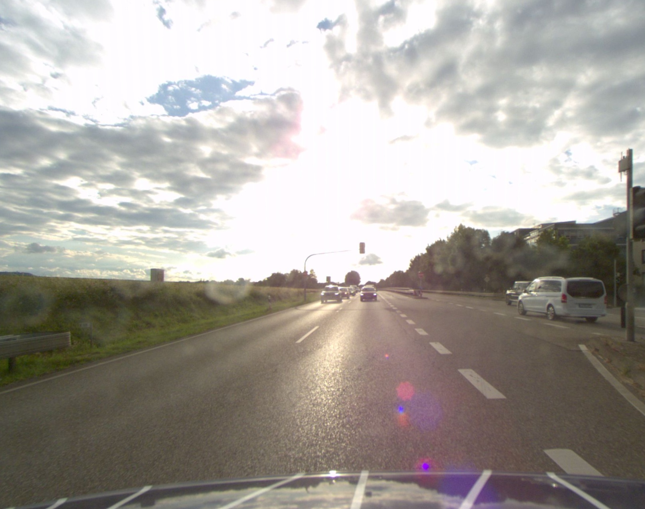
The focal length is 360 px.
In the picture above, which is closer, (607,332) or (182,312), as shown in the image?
(607,332)

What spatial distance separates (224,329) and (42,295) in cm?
596

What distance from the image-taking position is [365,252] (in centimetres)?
4068

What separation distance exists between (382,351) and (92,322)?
1133 centimetres

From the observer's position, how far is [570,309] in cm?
1285

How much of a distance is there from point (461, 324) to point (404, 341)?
4.55 m

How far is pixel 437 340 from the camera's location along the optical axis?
10126 mm

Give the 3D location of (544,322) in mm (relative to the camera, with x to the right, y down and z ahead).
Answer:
(9676, 2942, 14445)

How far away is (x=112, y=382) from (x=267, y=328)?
799 centimetres

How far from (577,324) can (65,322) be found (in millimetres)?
18372

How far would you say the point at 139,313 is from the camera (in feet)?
57.2

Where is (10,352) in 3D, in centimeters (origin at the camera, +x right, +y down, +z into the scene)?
(-559, 182, 720)

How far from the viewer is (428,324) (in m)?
14.1

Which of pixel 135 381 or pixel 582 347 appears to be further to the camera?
pixel 582 347

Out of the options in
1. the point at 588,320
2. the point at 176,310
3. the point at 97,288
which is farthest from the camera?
the point at 176,310

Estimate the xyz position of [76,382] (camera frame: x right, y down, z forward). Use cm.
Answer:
(-447, 240, 710)

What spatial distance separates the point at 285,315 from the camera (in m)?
21.1

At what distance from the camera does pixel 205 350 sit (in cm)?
1000

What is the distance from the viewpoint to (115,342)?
1354 centimetres

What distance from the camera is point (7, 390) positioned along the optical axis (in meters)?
6.70

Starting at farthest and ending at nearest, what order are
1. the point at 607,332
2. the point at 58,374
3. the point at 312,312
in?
the point at 312,312
the point at 607,332
the point at 58,374

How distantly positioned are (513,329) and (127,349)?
40.6ft

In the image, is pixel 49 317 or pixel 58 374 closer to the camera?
pixel 58 374
